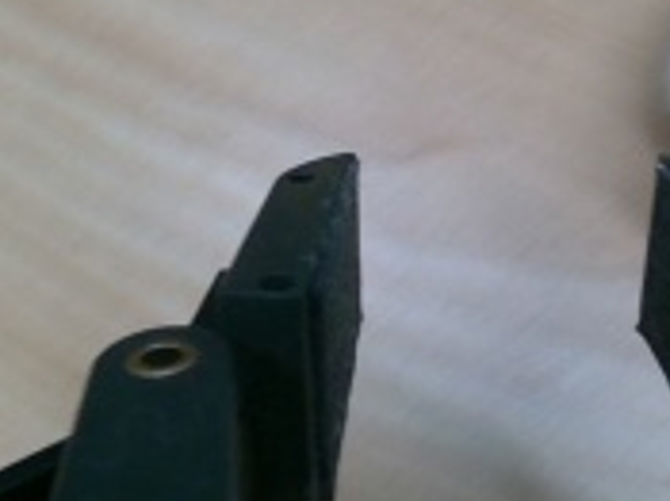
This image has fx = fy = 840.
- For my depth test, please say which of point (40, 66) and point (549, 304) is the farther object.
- Point (40, 66), I'd say.
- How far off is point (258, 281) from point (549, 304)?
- Roughly 8.6 cm in a straight line.
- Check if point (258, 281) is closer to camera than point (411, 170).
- Yes
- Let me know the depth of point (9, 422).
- It's about 14.7 cm away.
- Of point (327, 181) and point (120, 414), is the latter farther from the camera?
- No
